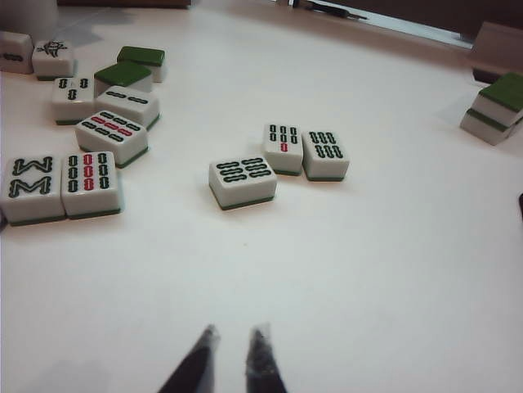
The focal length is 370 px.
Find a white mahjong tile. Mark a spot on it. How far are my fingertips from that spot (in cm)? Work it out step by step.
Where the fingertips would meet: at (232, 346), depth ≈ 9.5 cm
White mahjong tile: at (240, 182), depth ≈ 26.7 cm
Ahead = object depth − fingertip depth = 26.7 − 9.5 = 17.2 cm
Right of the fingertips ≈ -1.1 cm
Down from the fingertips ≈ -4.9 cm
Distance = √(ahead² + right² + down²) = √(17.2² + (-1.1)² + (-4.9)²) = 17.9 cm
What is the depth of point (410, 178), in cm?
33.9
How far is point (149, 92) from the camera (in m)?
0.387
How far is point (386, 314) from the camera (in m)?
0.229
